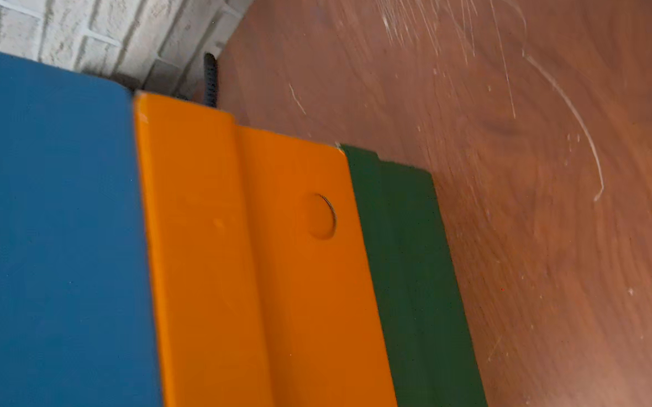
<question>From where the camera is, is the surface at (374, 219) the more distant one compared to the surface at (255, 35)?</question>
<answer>No</answer>
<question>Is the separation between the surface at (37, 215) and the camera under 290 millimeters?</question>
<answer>Yes</answer>
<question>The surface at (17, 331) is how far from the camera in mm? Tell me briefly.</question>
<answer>The depth at the surface at (17, 331) is 116 millimeters.</answer>
